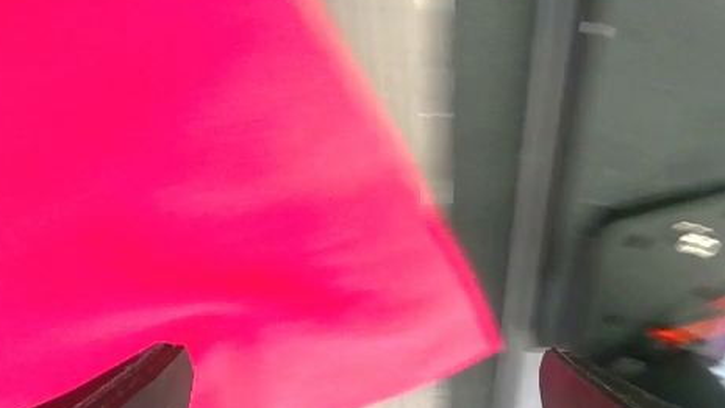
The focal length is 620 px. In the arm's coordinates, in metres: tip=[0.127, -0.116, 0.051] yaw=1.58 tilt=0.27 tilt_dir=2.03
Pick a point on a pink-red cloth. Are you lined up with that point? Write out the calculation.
Pink-red cloth: pixel (138, 152)
Going straight down, the gripper lands at: (330, 248)
Gap right in the picture ≈ -0.044 m
Gap up in the picture ≈ 0.040 m
Picture right, in the arm's axes = (cos(yaw), sin(yaw)) = (cos(1.58), sin(1.58)) = (-0.009, 1.000)
Picture up, in the arm's axes = (-sin(yaw), cos(yaw)) = (-1.000, -0.009)
Move = gap right × picture right + gap up × picture up = -0.044 × (-0.009, 1.000) + 0.040 × (-1.000, -0.009) = (-0.040, -0.044) m
Goal = tip + move = (0.127, -0.116) + (-0.040, -0.044) = (0.087, -0.160) m
Length of the move = √((-0.040)² + (-0.044)²) = 0.059 m
Lined up (within 0.02 m)? 0.059 ≥ 0.02, so no
